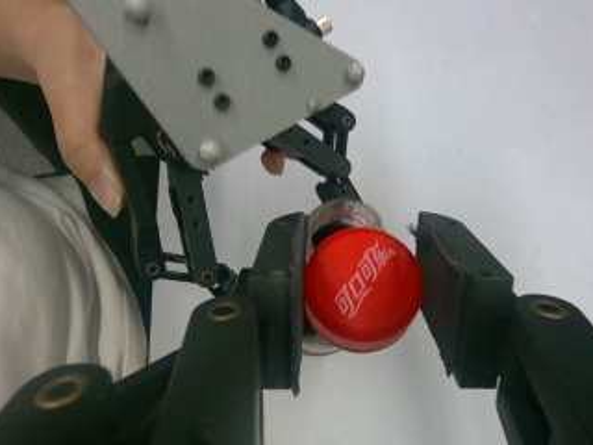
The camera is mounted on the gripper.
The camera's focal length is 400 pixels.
distance from camera to the red screw cap at (364,288) - 8.9 cm
the spot at pixel (130,286) distance to camera - 37.7 cm
the spot at pixel (32,403) z distance from camera - 5.6 cm
the spot at pixel (202,243) range from camera - 17.1 cm
camera range to the spot at pixel (284,154) - 20.9 cm
the spot at pixel (202,243) ↔ the red screw cap at (364,288) distance - 9.8 cm
